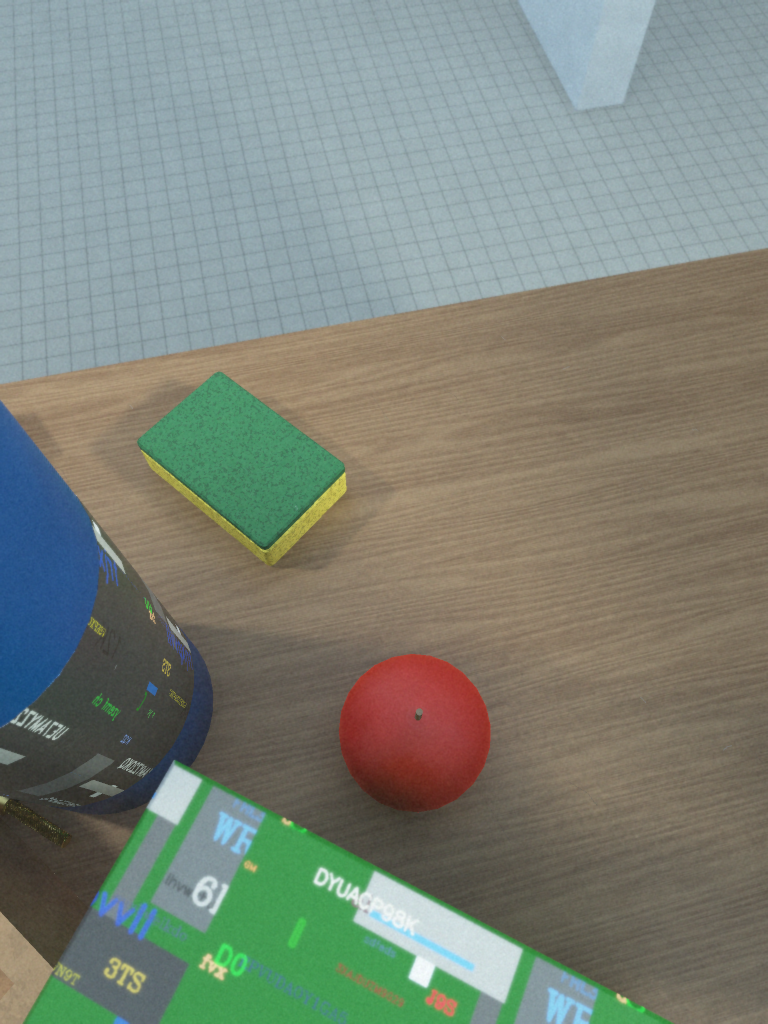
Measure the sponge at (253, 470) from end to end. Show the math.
True span ≈ 9.3 cm
Edges: (176, 406), (315, 522)
Apparent span = √((315 - 176)² + (522 - 406)²) = 181 px
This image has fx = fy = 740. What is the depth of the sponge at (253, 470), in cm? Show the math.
Depth = focal length · true span / apparent span = 740 · 9.3 / 181 = 38.0 cm
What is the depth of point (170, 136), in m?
1.465
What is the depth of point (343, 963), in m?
0.123
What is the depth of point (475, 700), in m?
0.292
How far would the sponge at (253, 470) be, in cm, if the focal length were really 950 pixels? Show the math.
Depth = focal length · true span / apparent span = 950 · 9.3 / 181 = 48.8 cm
